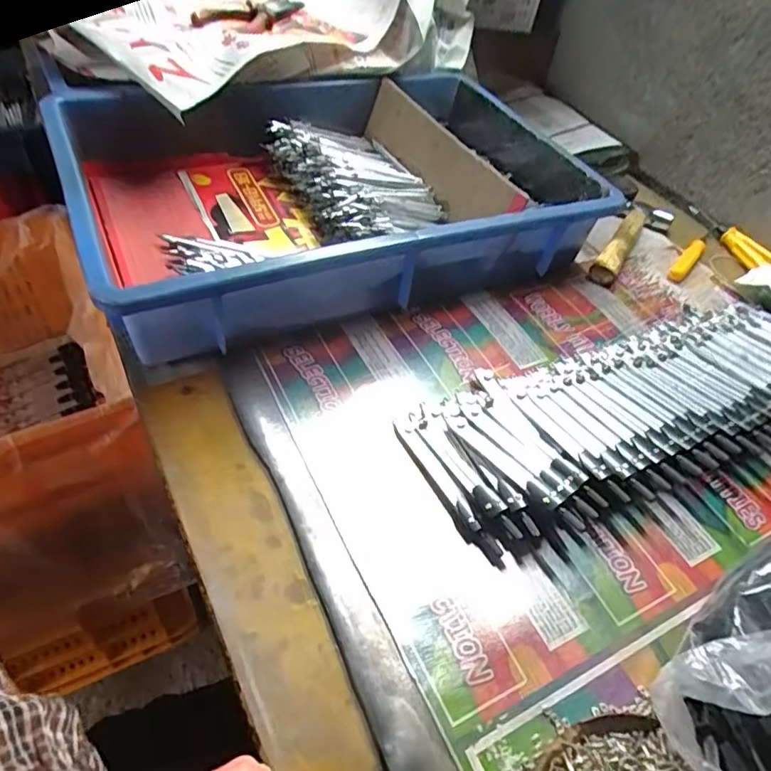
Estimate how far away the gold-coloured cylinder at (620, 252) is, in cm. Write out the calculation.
Edge pixels: (637, 207), (596, 284)
True size ≈ 8.8 cm
Apparent size = √((637 − 596)² + (284 − 207)²) = 87 px
Focal length ≈ 560 px
Distance from the camera = focal length × true size / apparent size = 560 × 8.8 / 87 = 56.6 cm
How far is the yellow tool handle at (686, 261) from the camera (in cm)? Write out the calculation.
Edge pixels: (702, 240), (671, 282)
True size ≈ 5.3 cm
Apparent size = √((702 − 671)² + (282 − 240)²) = 52 px
Distance from the camera = focal length × true size / apparent size = 560 × 5.3 / 52 = 57.1 cm
